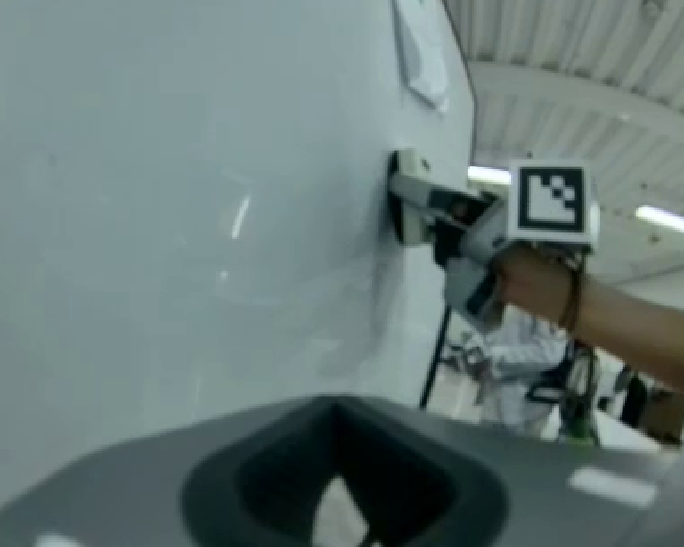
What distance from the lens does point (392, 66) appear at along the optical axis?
0.285m

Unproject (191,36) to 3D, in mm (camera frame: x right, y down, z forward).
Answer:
(-87, -137, 111)

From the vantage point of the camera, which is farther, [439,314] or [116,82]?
[439,314]

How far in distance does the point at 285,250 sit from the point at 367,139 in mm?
157

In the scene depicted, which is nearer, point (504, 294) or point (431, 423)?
point (431, 423)

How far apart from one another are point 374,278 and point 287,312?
0.474ft

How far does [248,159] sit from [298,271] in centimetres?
9.9

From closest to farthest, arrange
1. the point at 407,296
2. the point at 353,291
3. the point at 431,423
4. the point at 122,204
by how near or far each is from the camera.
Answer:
the point at 431,423 < the point at 122,204 < the point at 353,291 < the point at 407,296

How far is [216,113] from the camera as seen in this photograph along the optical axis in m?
0.139

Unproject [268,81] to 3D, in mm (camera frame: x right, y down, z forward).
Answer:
(-52, -136, 160)

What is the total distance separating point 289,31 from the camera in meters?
0.162

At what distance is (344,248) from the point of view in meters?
0.270

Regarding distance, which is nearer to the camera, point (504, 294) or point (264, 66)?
point (264, 66)

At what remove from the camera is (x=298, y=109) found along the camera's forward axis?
188 millimetres

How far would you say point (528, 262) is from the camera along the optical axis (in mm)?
209

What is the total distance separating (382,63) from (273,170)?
0.215 metres

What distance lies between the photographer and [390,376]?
0.462m

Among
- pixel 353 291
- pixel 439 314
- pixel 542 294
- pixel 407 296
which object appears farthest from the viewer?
pixel 439 314

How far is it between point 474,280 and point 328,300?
0.140m

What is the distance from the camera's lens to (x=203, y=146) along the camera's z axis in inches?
5.45

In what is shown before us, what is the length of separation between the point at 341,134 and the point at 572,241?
215mm

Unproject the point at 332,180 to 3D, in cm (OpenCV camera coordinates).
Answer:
(-0.9, -8.4, 23.6)

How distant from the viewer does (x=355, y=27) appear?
0.714 feet
